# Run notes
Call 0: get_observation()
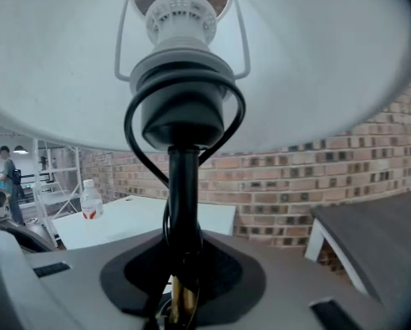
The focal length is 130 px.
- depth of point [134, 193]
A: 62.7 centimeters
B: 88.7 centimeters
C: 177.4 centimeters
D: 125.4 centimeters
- B
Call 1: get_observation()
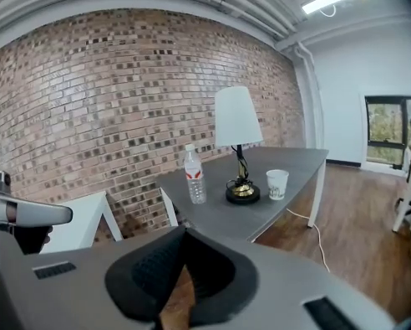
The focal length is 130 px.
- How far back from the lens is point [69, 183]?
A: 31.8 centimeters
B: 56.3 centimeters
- B
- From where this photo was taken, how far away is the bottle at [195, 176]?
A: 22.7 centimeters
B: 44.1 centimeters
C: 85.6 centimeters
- B
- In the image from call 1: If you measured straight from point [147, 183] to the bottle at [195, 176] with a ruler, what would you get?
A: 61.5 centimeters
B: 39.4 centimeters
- A
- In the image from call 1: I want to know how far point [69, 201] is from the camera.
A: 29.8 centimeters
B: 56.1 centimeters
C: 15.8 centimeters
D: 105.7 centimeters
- B
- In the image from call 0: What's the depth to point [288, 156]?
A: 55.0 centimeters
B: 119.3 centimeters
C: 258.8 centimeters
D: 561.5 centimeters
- A
